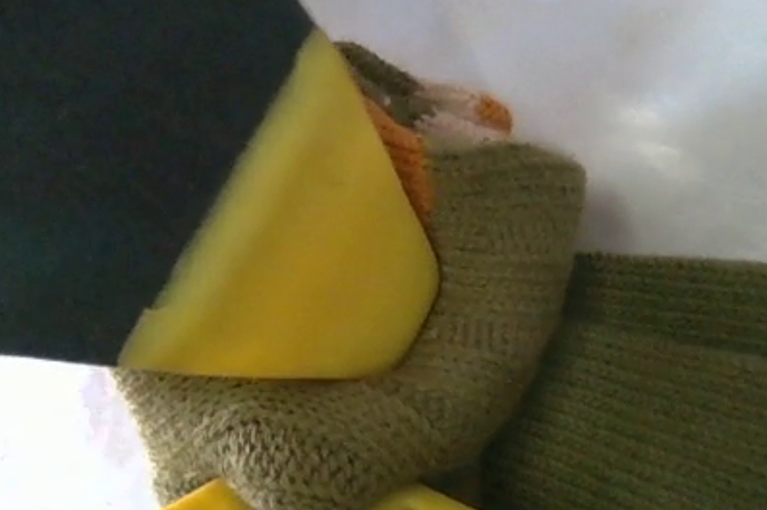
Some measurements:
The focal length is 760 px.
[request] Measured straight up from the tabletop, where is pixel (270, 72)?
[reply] 0.058 metres
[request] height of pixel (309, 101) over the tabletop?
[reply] 0.054 metres
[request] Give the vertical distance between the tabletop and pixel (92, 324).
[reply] 0.065 metres
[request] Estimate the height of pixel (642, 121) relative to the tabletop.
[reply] 0.000 metres
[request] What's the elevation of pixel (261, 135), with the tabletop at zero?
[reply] 0.057 metres
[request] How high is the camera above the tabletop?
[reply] 0.107 metres
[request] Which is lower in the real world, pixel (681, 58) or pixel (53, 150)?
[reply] Pixel (681, 58)
